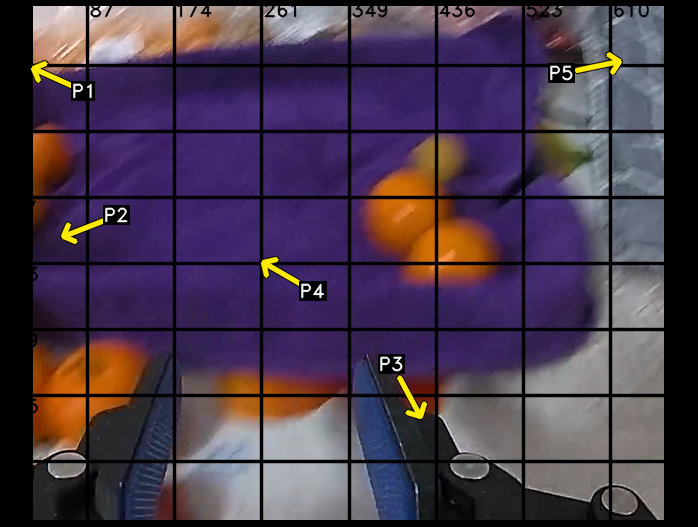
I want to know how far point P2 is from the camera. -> Approximately 241mm.
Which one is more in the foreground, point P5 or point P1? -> Point P5.
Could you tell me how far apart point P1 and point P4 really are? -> Approximately 347mm.
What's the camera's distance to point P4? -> Approximately 219mm.
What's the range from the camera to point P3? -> Approximately 103mm.
